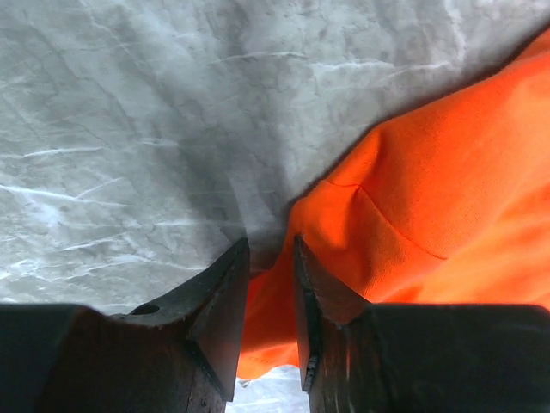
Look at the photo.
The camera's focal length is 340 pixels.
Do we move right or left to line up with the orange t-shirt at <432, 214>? For the orange t-shirt at <432, 214>, it's right.
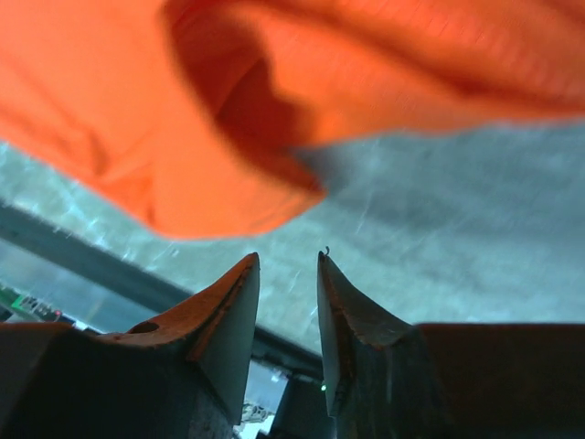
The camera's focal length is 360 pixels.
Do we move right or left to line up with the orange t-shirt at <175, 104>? For the orange t-shirt at <175, 104>, it's left.
